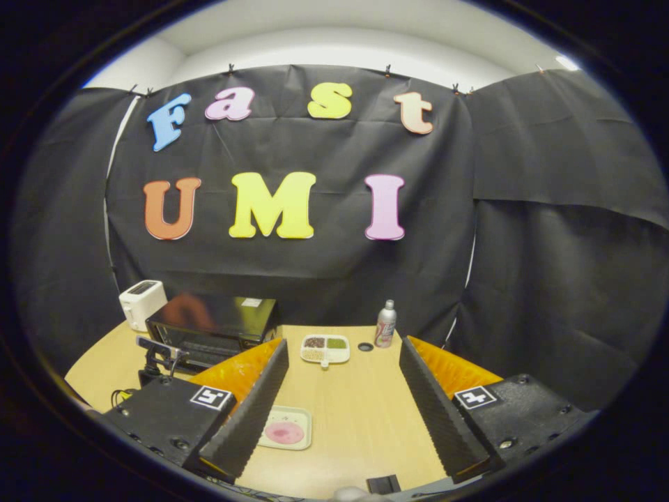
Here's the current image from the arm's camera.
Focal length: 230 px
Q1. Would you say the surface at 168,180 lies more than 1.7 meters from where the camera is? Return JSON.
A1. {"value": false}

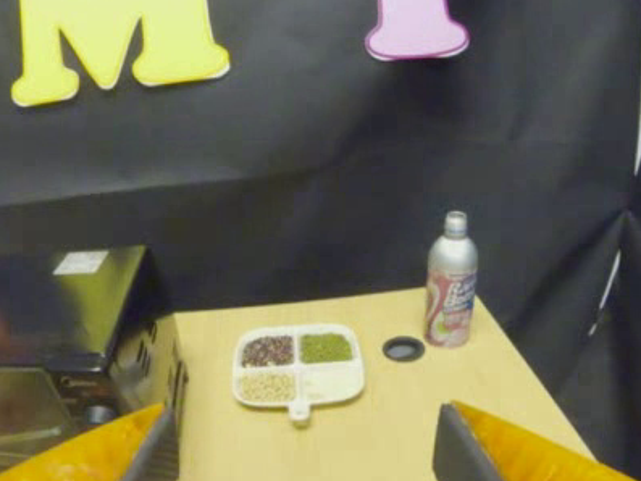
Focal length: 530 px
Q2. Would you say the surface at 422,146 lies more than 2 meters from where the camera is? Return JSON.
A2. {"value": false}

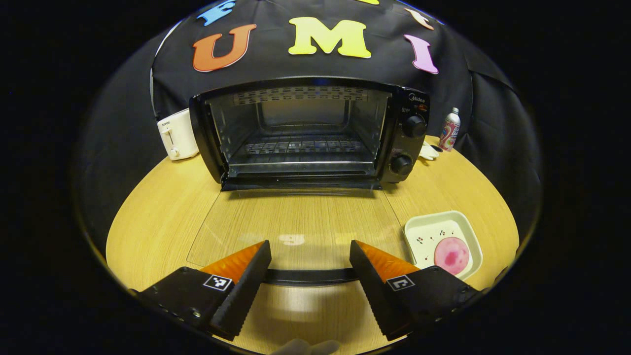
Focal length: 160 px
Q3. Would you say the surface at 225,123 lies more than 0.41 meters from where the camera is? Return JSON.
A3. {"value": false}

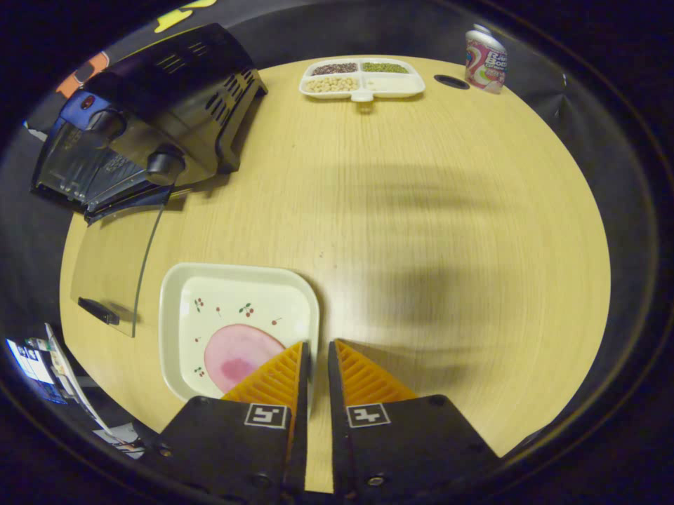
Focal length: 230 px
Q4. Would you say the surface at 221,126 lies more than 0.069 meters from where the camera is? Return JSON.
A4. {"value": true}

